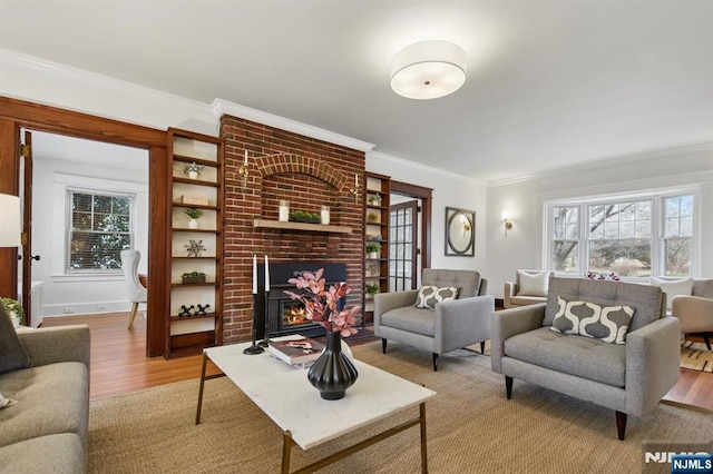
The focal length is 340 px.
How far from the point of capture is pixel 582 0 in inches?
77.0

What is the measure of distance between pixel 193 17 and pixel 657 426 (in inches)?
152

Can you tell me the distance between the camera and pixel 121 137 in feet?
10.2

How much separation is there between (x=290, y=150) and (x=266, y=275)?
83.9 inches

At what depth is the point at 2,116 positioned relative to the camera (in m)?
2.69

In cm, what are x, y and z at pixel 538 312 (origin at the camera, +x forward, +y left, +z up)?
(282, -152, -63)

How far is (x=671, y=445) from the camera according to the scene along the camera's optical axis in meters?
1.88

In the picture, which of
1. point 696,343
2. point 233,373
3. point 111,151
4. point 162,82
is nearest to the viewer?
point 233,373

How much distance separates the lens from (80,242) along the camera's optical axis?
552cm

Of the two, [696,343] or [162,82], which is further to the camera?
[696,343]

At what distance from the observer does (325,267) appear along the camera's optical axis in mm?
4152

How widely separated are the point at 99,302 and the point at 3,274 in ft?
10.7

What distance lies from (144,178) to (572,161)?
7.20m

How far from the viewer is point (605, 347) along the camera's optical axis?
2195 mm

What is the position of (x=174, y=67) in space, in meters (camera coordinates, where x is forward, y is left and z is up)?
(2.78, 1.50, 1.40)

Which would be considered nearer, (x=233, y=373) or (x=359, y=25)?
(x=233, y=373)

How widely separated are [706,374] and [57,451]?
4.46m

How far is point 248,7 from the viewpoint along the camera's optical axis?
2.07 meters

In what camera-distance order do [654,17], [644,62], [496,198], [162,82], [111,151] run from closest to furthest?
[654,17], [644,62], [162,82], [111,151], [496,198]

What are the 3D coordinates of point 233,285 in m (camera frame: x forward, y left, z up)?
(3.50, 1.28, -0.50)

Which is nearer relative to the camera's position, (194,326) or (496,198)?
(194,326)

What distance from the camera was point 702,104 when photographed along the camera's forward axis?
129 inches

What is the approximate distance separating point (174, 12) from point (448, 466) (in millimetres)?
3043
